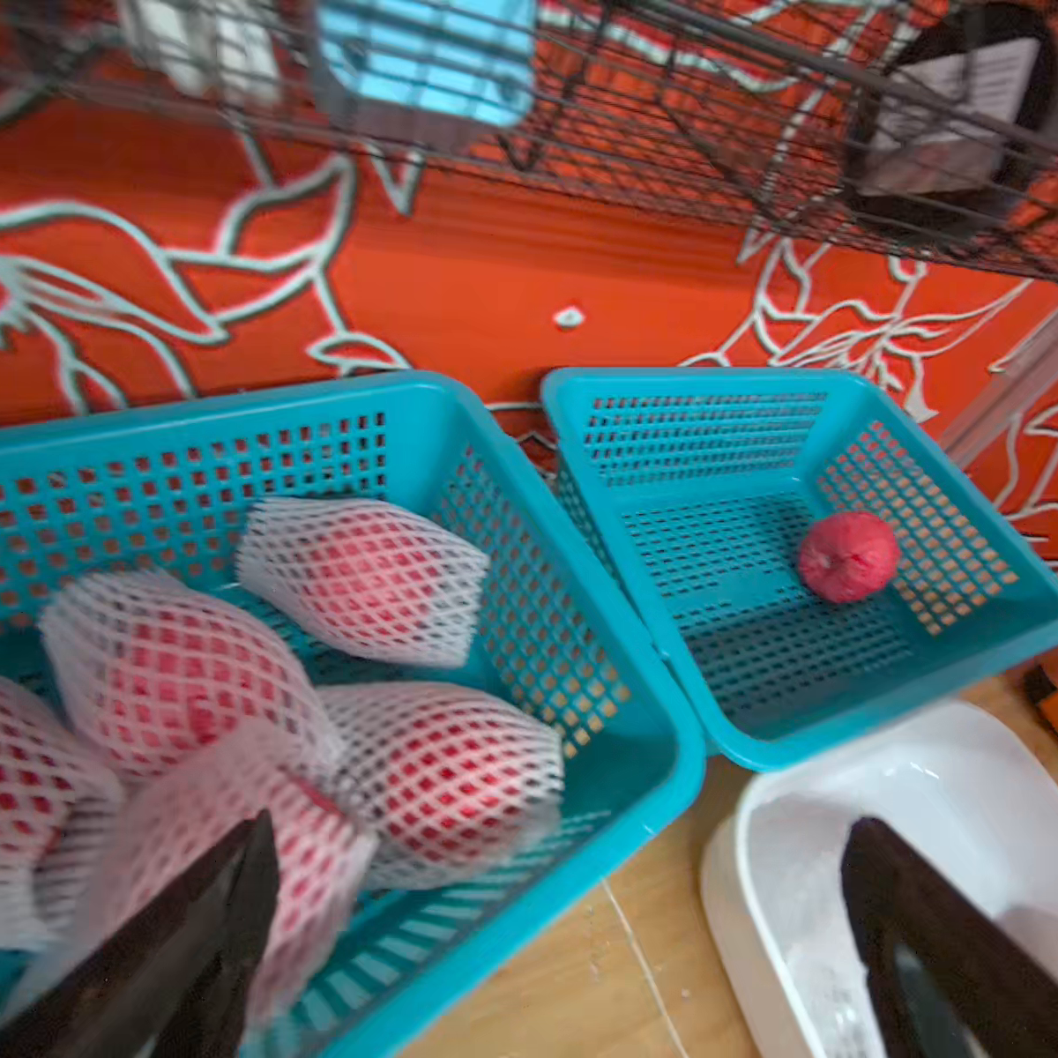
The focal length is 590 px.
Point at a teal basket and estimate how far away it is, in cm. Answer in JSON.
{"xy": [710, 460], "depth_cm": 52.4}
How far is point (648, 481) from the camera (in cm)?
50.1
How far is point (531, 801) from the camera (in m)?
0.251
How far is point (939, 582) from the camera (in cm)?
49.8
